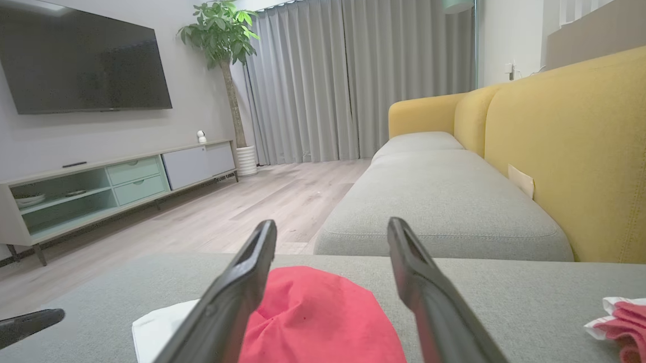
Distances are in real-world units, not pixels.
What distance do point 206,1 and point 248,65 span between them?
890mm

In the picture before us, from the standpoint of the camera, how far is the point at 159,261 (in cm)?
55.1

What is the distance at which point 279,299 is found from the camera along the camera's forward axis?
0.246 meters

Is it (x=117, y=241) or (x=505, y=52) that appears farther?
(x=505, y=52)

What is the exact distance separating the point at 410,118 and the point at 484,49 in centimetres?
99.3

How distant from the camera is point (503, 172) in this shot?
1089mm

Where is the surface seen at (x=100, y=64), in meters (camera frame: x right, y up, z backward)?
(-1.719, 0.906, -2.179)

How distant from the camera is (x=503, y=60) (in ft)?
6.998

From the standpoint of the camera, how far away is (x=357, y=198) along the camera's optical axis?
832 millimetres

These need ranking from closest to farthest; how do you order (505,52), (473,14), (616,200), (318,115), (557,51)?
(616,200) < (557,51) < (505,52) < (473,14) < (318,115)

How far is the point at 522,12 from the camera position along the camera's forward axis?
1736 millimetres

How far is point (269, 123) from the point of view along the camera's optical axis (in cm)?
424.7

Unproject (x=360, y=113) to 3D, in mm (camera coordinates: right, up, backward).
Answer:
(510, 912, -3799)

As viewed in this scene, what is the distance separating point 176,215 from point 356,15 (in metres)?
3.118

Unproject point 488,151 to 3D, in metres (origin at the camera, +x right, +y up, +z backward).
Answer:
(0.815, 0.147, -1.346)

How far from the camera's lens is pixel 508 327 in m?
0.254

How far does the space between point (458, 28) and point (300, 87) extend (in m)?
2.059

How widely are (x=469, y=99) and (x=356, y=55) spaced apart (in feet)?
7.085

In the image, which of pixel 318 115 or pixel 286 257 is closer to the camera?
pixel 286 257

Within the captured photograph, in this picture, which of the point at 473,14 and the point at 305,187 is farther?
the point at 473,14

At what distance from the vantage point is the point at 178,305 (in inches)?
14.24

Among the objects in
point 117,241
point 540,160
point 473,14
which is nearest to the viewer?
point 540,160

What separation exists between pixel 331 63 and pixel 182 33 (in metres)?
1.757
